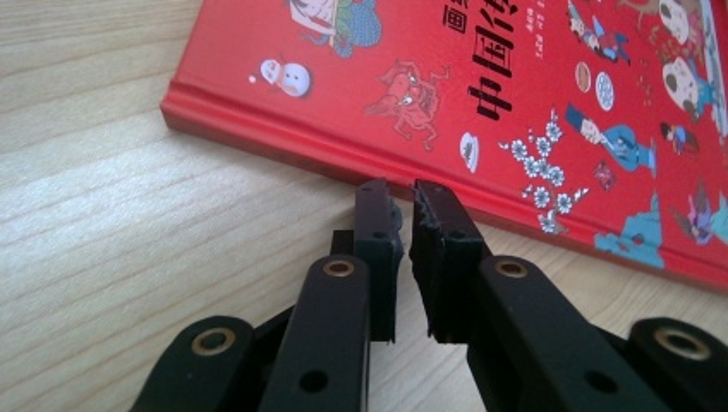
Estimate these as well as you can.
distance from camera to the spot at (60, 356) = 3.1 in
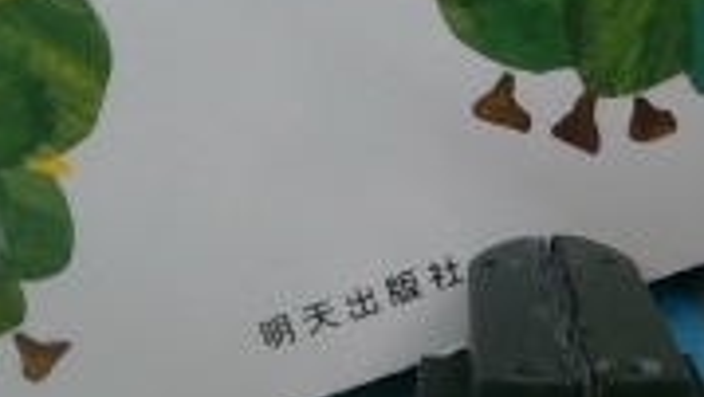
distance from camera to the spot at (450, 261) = 4.2 in
